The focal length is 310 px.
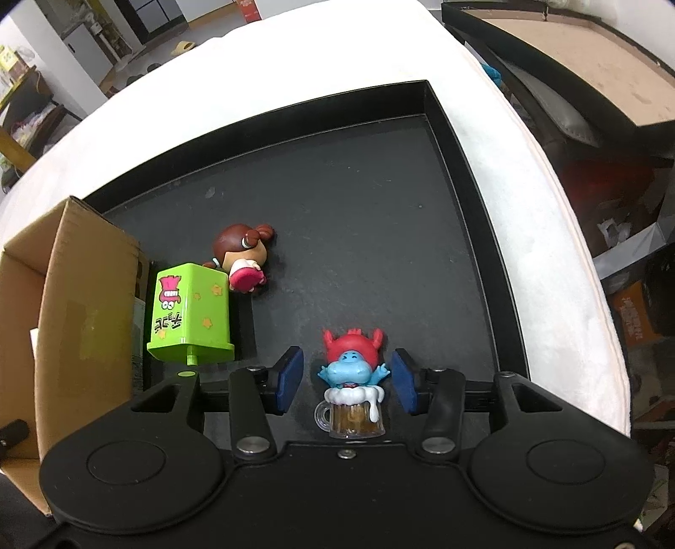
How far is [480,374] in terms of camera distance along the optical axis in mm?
160

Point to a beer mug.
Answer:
[352,393]

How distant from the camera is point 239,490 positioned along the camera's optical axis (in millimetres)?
44

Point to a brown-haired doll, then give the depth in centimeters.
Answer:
(245, 258), 18.7 centimeters

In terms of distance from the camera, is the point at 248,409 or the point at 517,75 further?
the point at 517,75

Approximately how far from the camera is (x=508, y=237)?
17.7 cm

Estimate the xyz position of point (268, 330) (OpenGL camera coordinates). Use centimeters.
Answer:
(-4.8, -3.1, -19.2)

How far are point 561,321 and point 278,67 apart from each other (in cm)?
38.6

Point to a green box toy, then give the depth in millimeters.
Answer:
[190, 313], 155 millimeters

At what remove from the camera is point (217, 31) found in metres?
1.514

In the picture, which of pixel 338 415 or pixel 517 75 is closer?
pixel 338 415

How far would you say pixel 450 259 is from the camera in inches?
7.30

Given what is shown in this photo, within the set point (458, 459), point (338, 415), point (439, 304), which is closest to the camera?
point (458, 459)

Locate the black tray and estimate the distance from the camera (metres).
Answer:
(380,203), 0.206 metres

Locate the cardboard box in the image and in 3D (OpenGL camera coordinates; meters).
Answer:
[80,304], at (-0.165, -0.015, -0.144)

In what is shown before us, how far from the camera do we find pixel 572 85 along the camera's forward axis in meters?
0.209

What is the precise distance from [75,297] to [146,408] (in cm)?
13.4

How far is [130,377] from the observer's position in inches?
6.81

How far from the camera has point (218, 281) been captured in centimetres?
18.0

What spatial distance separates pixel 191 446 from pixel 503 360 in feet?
0.508

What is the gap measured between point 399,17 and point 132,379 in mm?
510

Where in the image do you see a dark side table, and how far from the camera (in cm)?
[570, 85], 21.3 cm

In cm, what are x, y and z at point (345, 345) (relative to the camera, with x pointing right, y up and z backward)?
(0.0, -3.4, -16.6)
